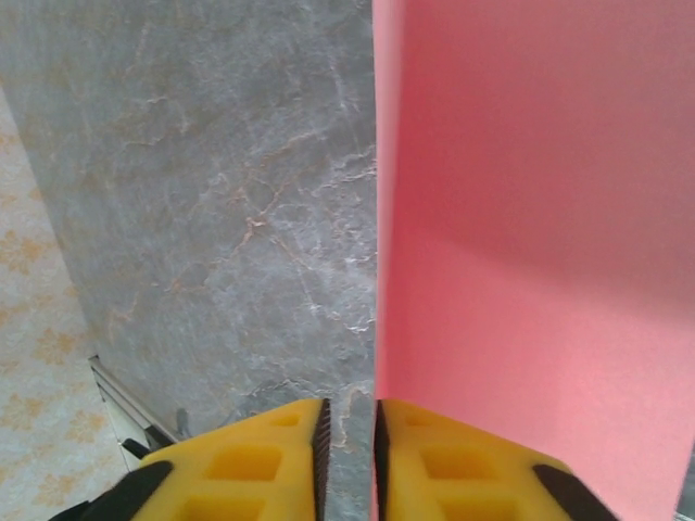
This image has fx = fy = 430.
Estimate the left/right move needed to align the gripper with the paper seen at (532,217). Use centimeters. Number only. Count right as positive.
4.9
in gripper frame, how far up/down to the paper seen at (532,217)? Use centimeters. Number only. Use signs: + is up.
3.2
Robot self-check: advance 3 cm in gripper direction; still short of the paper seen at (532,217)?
Yes
